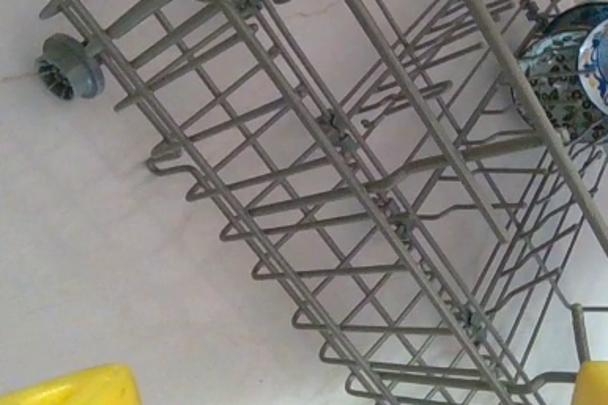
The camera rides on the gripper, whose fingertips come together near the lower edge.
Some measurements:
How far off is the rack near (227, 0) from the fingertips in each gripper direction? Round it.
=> 0.04 m to the left, 0.03 m up, 0.14 m forward
